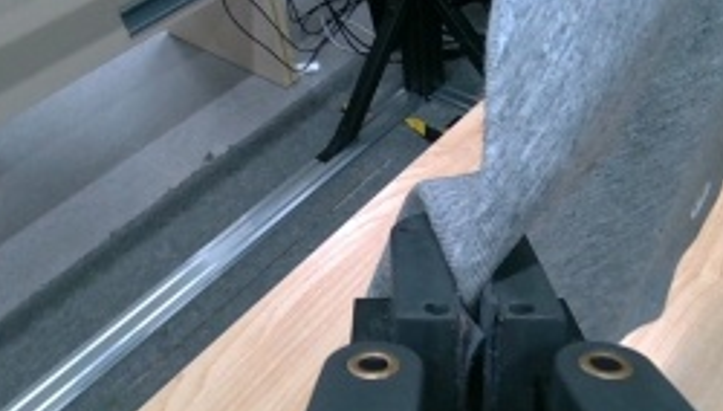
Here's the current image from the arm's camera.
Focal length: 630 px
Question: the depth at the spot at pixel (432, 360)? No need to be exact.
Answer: The depth is 8 cm.

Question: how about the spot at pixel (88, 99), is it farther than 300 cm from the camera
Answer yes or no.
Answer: no

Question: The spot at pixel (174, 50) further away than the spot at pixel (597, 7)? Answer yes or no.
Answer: yes

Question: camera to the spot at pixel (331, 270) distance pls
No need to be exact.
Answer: Close to 53 cm.

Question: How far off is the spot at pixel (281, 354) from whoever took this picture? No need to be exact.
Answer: Roughly 48 cm from the viewpoint.

